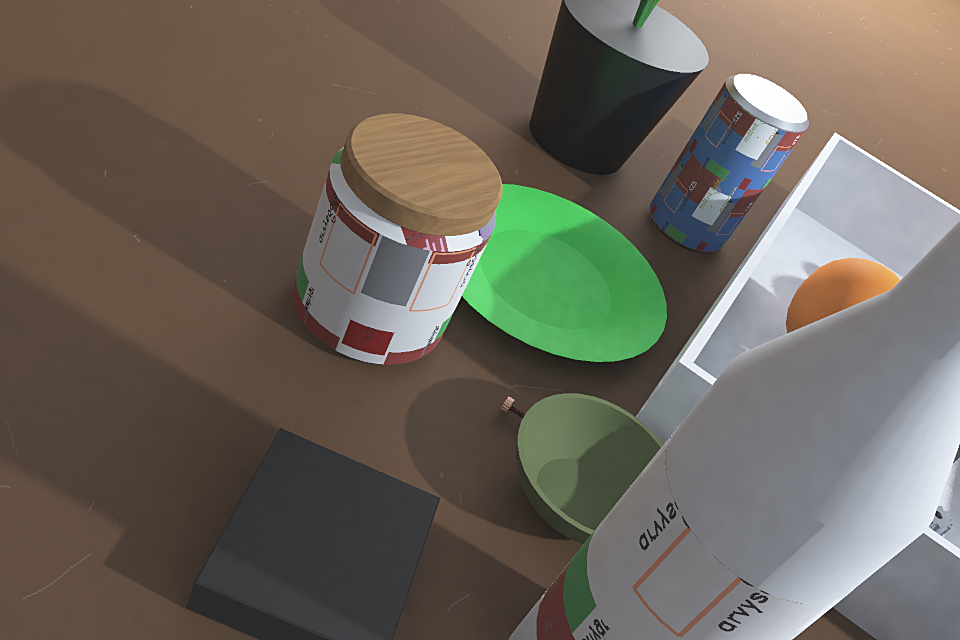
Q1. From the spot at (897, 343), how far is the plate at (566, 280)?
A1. Around 370 mm.

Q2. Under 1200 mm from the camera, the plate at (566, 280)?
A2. yes

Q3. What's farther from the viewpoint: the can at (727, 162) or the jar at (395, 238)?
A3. the can

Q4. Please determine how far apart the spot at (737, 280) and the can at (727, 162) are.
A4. Around 132 mm.

